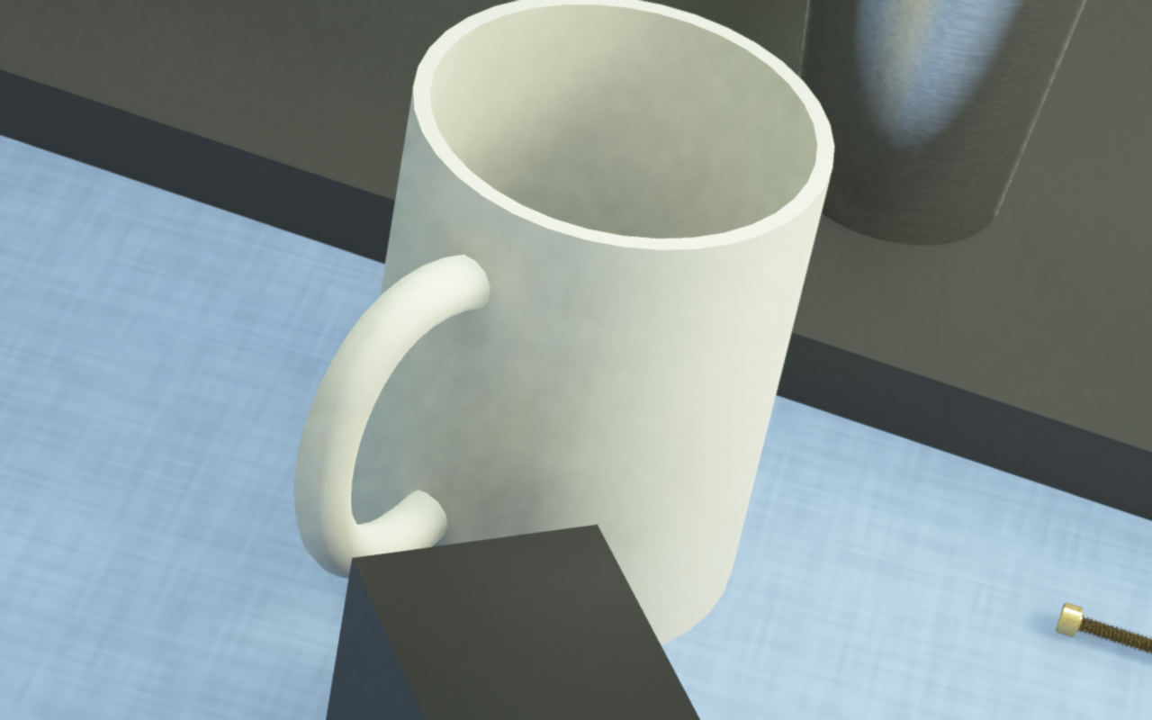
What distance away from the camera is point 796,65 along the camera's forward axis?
83.8 centimetres

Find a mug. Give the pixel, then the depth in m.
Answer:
(571, 318), 0.651 m

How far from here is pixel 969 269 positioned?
2.590 ft

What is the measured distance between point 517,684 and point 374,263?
18.1 centimetres

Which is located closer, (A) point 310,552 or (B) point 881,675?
(A) point 310,552

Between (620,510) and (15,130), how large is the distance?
0.19m

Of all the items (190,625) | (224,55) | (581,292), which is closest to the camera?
(581,292)

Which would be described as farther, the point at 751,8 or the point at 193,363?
the point at 751,8

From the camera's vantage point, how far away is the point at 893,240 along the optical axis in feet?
2.60

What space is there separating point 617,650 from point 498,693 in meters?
0.02

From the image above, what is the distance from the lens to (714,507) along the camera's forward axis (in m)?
0.69

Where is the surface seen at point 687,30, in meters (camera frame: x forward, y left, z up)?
(0.698, -0.021, 0.061)

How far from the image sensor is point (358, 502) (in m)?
0.71

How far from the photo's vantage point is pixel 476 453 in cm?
67.7

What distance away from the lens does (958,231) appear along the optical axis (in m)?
0.79

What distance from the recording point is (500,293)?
0.65m

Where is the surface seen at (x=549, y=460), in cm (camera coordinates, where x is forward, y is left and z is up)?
(67.2, 0.5, -1.8)

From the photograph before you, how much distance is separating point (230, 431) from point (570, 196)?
0.08 m
